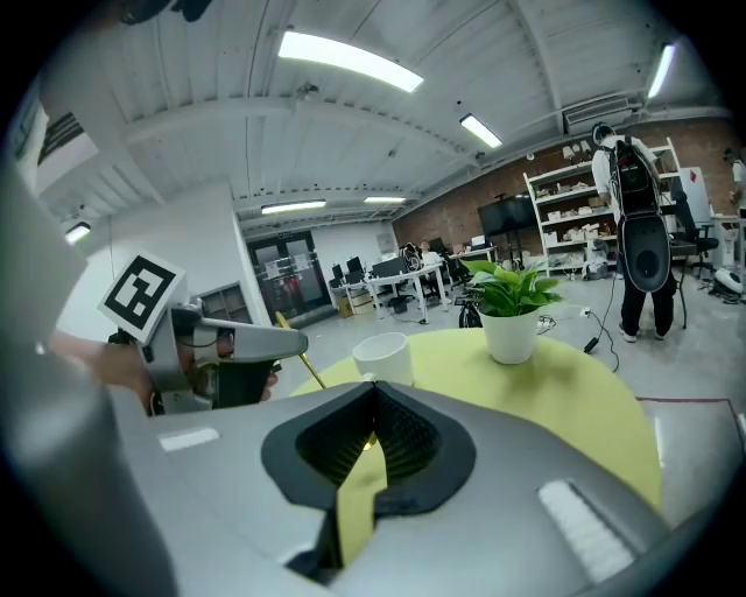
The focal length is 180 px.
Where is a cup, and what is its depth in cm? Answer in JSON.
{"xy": [392, 365], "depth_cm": 27.1}
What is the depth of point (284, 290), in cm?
423.4
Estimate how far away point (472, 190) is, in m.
3.577
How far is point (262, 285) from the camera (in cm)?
400.0
